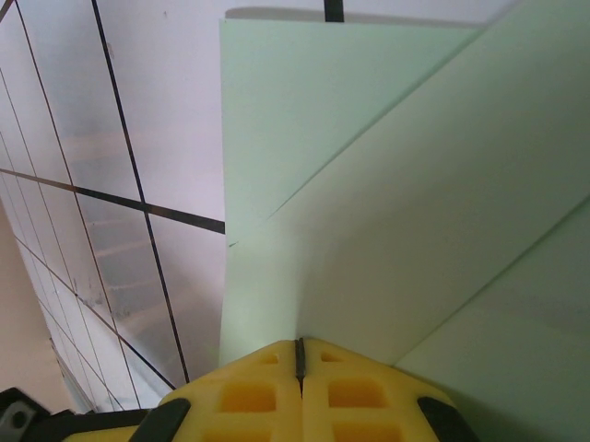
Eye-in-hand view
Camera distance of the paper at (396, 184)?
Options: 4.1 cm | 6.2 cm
6.2 cm
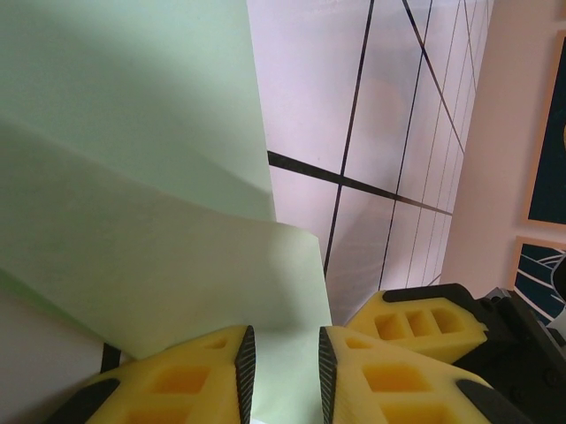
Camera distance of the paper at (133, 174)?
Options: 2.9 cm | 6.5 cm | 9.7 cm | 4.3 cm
6.5 cm
